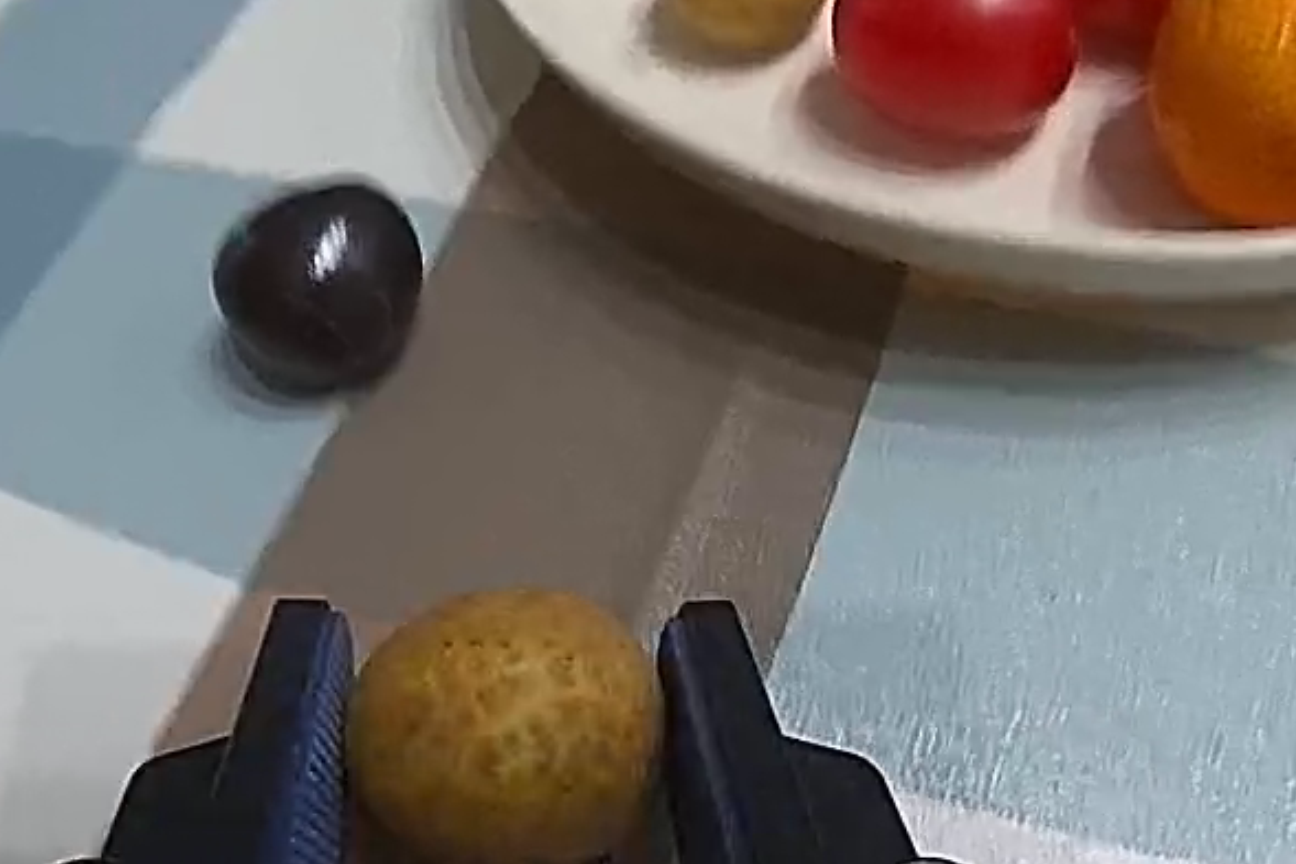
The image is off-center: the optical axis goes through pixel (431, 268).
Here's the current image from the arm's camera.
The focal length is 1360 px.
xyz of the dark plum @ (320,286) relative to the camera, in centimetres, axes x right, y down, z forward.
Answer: -2.3, -0.4, 16.8
